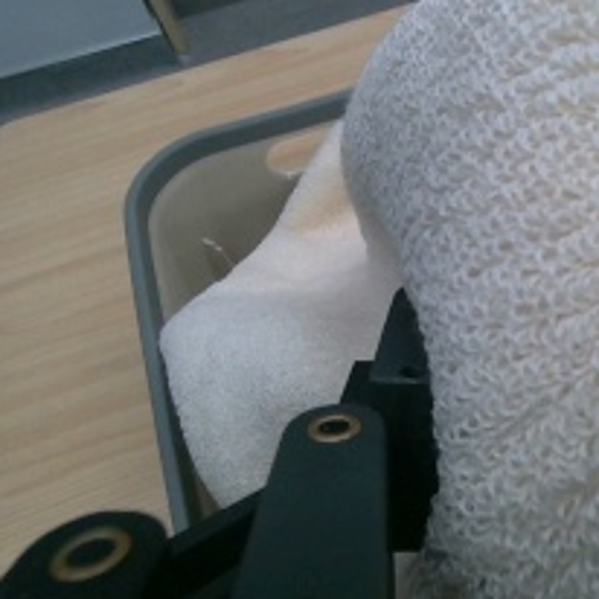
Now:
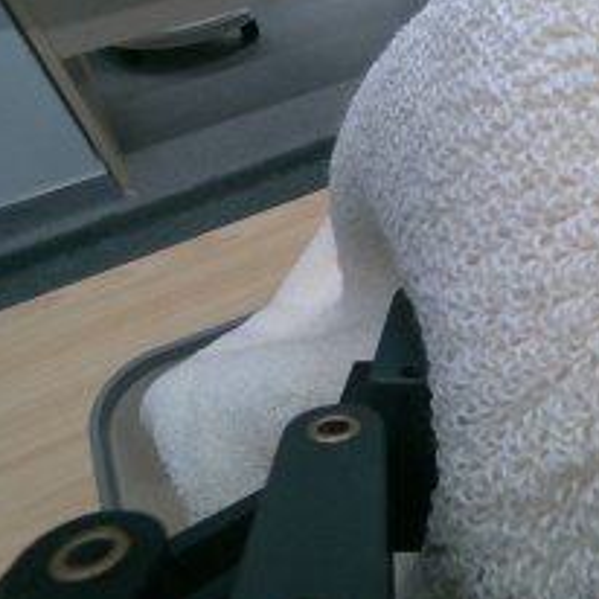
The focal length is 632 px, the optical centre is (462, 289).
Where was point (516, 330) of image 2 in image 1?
moved
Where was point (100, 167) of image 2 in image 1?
[155, 27]
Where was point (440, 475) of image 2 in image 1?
moved
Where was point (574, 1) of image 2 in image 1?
moved
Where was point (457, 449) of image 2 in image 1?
moved
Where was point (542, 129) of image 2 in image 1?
moved
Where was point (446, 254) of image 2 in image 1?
moved
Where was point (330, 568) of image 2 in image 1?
on the gripper
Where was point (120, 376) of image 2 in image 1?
[164, 157]
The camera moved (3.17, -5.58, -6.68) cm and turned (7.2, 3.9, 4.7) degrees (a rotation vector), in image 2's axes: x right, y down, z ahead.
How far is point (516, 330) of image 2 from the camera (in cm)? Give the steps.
In image 1: it moved, so can't triangulate
Depth by eye ≈ 7.7 cm
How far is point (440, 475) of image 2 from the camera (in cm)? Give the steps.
In image 1: it moved, so can't triangulate
Depth by eye ≈ 8.0 cm
